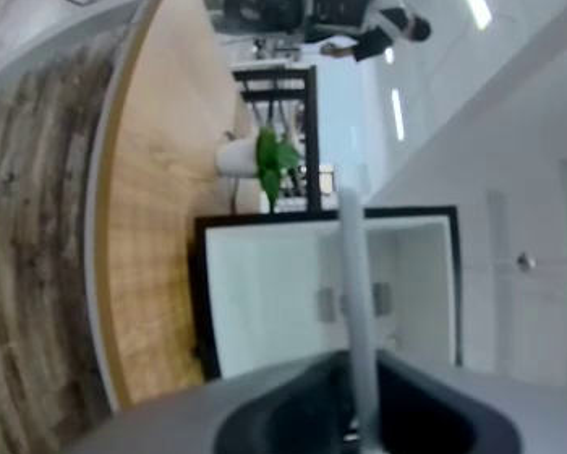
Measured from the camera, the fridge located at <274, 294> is five hundred ninety-one millimetres away.
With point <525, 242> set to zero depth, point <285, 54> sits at two thousand one hundred ninety-six millimetres.
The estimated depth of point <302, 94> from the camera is one thousand two hundred five millimetres.
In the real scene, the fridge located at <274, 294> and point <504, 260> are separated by three thousand eighty-two millimetres, point to point.
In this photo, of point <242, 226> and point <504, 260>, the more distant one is point <504, 260>.
